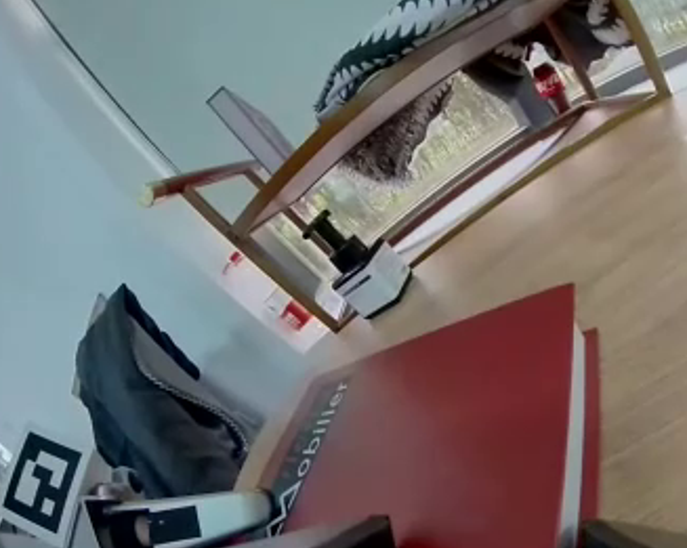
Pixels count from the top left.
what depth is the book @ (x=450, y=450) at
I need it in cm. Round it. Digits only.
9
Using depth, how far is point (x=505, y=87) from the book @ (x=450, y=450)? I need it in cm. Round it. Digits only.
77
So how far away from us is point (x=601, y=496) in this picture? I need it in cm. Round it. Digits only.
6
